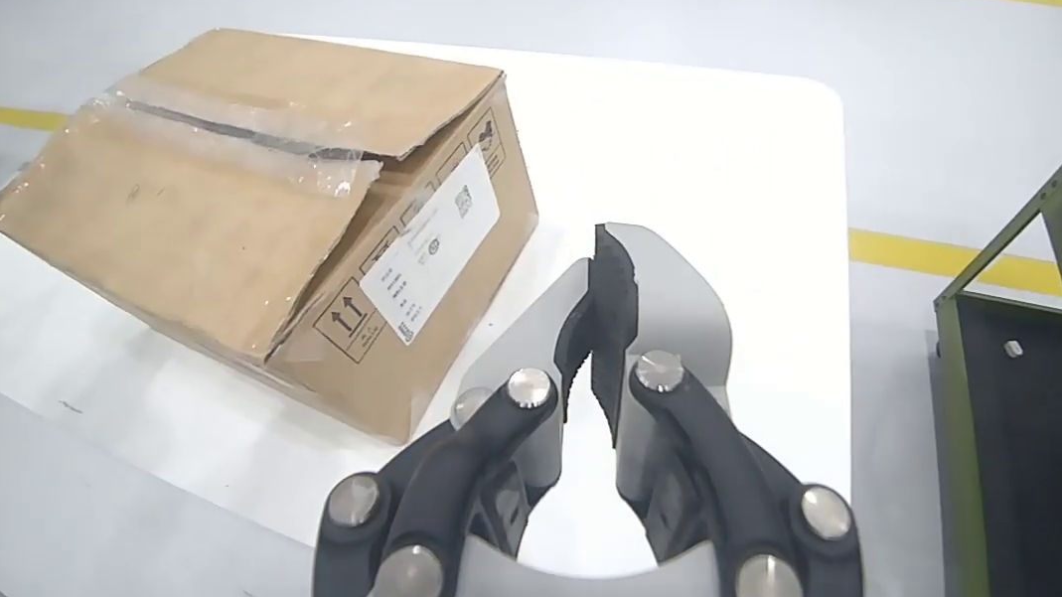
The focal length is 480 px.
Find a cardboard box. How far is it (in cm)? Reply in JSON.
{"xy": [320, 216], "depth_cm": 25.9}
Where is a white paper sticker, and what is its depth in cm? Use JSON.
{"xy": [425, 259], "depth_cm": 31.5}
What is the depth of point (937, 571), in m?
0.775
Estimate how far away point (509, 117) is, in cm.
35.9
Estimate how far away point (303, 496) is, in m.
0.342
